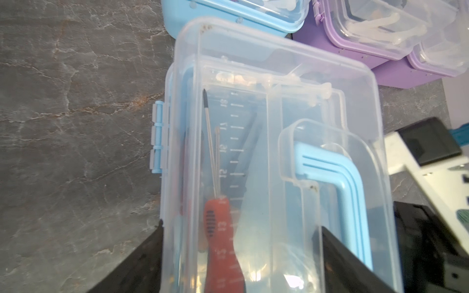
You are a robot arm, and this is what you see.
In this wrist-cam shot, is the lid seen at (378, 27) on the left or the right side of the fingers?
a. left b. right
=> b.
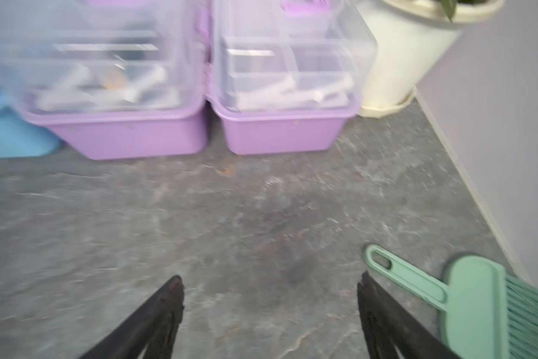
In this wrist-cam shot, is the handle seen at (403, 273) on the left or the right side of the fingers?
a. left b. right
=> b.
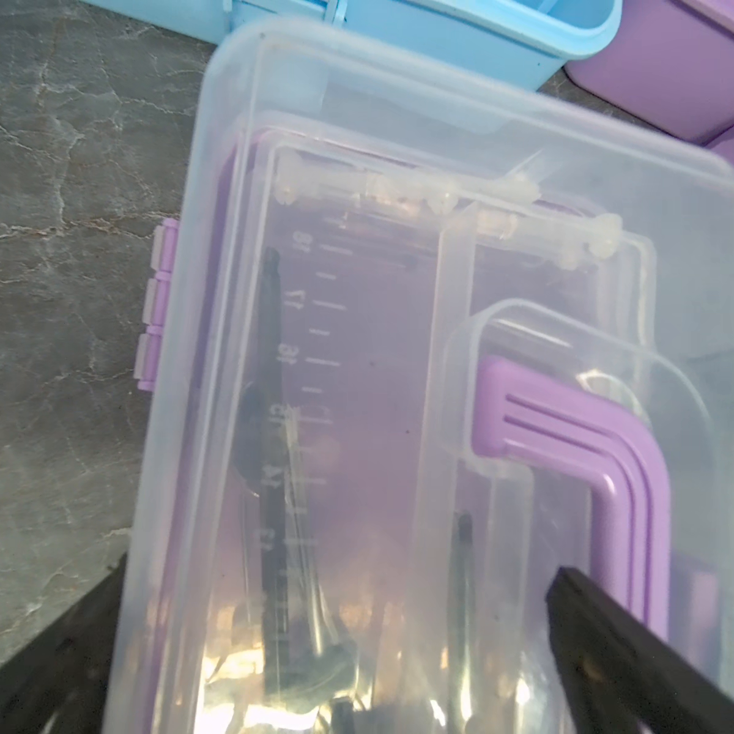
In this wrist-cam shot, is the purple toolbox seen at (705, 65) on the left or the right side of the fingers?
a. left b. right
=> b.
